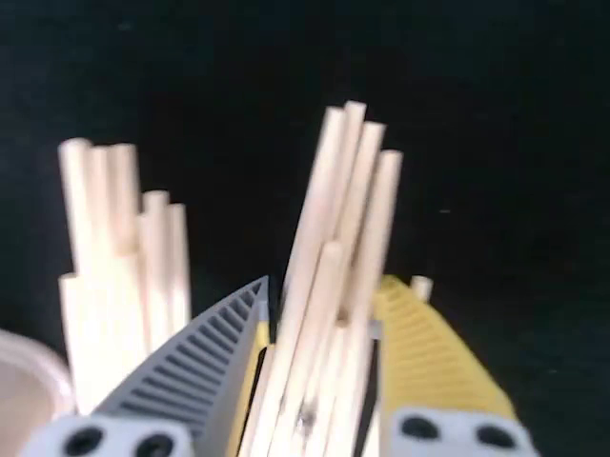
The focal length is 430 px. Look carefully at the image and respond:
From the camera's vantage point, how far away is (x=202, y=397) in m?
0.085

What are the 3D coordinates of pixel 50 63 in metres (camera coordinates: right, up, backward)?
(-0.052, 0.034, -0.092)

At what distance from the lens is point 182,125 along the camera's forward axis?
0.315 feet

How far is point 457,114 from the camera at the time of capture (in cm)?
9.2

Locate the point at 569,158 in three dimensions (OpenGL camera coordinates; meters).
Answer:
(0.060, 0.014, -0.096)

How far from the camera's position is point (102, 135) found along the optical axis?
0.098m

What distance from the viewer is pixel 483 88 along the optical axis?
0.296 ft

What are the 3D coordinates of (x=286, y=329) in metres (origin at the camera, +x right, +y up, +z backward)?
(-0.002, -0.028, -0.114)

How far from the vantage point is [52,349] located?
0.411 feet

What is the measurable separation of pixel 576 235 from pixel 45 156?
125mm

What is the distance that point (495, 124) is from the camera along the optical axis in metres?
0.093

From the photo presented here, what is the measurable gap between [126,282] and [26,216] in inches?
1.20

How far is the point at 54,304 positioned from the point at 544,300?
0.129m

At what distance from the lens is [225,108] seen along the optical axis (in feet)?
0.309

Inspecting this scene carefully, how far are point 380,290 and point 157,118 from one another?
6.7cm

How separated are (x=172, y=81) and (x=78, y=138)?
0.026 meters

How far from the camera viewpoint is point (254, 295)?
0.366 ft

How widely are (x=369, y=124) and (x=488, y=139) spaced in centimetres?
2.6
